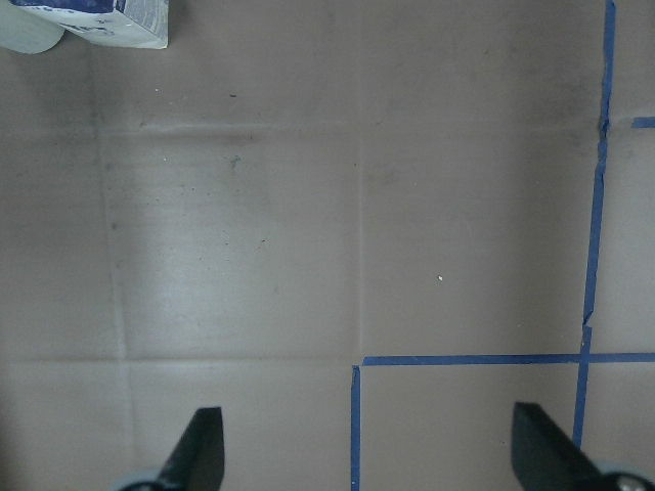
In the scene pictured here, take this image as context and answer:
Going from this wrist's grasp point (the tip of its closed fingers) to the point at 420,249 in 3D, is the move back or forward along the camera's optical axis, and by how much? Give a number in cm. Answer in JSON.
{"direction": "forward", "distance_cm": 31.4}

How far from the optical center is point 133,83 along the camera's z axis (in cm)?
45.3

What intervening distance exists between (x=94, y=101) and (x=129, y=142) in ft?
0.163

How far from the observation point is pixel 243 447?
1.690 feet

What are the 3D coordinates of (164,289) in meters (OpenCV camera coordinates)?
(-0.169, 0.045, 0.486)

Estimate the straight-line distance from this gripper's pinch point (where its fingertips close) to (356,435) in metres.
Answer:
0.379

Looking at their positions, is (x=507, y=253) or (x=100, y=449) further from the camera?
(x=100, y=449)

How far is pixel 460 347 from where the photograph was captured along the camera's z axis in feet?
1.613

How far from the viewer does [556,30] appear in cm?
43.8

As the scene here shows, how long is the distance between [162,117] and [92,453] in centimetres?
37.1

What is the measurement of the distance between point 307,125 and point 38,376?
38.9 cm

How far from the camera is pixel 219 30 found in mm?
444

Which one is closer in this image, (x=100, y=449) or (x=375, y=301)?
(x=375, y=301)

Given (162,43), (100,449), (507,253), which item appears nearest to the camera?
(162,43)

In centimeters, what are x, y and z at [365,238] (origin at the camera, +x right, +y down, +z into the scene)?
(3.6, -0.7, 47.4)

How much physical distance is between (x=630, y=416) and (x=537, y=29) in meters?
0.408

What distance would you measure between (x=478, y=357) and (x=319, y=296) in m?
0.176

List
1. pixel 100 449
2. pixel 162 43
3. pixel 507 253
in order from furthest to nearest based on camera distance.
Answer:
pixel 100 449
pixel 507 253
pixel 162 43

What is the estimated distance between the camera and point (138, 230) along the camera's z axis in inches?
18.76

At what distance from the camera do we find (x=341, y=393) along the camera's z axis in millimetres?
502

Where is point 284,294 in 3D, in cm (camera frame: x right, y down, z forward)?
(-4.7, 4.9, 48.5)

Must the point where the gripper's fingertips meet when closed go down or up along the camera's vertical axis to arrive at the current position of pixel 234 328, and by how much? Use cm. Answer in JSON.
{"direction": "down", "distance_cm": 2.9}

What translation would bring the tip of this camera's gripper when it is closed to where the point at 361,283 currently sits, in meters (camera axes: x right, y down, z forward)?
(0.021, -0.019, 0.322)

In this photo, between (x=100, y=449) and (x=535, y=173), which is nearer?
(x=535, y=173)

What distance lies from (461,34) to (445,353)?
31.2cm

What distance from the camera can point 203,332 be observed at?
0.494 m

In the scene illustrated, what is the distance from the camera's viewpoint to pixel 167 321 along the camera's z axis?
49.2 cm
